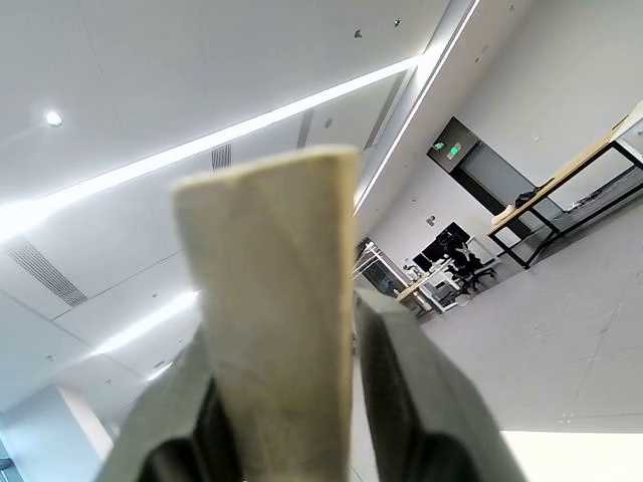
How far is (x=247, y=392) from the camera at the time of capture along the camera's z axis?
2.45 inches

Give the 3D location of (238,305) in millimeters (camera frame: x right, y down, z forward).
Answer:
(-15, 8, 59)

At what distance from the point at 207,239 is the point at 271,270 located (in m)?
0.01

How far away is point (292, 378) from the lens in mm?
63

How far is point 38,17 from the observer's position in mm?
1212

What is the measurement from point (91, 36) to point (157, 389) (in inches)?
78.24

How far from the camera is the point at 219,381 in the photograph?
0.203 ft

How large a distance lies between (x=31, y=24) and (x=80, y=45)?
7.88 inches

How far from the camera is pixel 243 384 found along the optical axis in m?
0.06

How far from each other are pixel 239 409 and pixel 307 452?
19 mm

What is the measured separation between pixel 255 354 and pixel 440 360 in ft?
0.13

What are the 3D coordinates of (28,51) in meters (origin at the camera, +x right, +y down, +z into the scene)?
(-1.249, -0.921, 1.272)

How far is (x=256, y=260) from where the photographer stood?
5.6cm

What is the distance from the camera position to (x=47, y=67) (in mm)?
1365

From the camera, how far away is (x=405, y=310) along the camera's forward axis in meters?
0.08

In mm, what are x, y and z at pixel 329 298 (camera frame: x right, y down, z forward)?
(2, 7, 59)

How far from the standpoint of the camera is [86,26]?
53.03 inches
